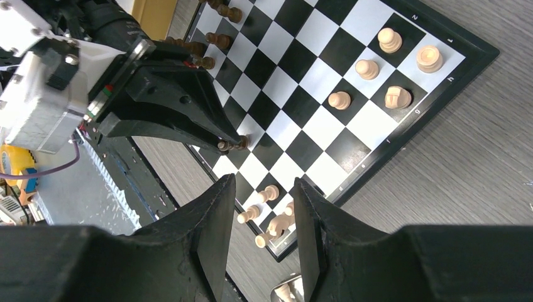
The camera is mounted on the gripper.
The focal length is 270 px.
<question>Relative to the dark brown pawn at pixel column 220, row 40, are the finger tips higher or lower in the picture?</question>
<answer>In the picture, the finger tips appear lower than the dark brown pawn at pixel column 220, row 40.</answer>
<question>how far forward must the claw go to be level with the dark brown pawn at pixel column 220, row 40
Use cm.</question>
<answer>It's 20.6 cm.</answer>
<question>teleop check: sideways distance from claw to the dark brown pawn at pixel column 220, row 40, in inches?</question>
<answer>Should be 2.0 in to the left.</answer>
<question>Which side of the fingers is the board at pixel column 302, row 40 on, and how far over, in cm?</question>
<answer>3.6 cm to the right to line up with the board at pixel column 302, row 40.</answer>
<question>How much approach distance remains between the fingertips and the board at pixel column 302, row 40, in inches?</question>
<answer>About 6.6 in.</answer>
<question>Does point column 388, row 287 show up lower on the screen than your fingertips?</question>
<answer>Yes.</answer>
